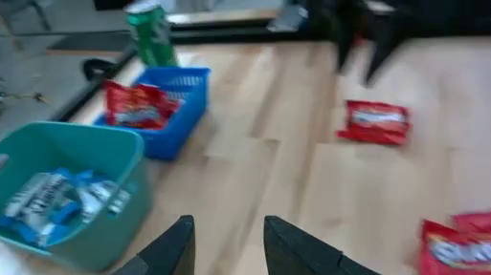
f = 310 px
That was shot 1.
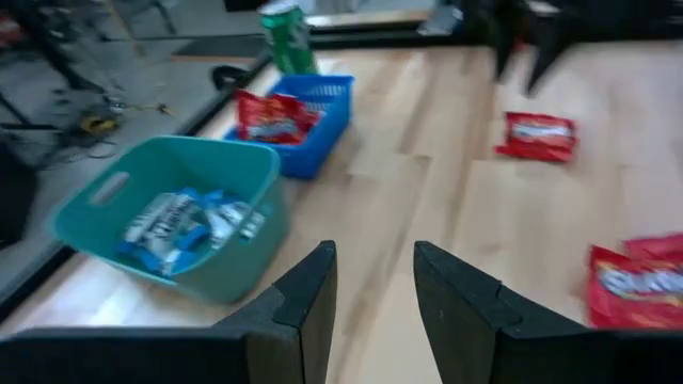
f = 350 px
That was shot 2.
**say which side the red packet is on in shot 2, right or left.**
Right.

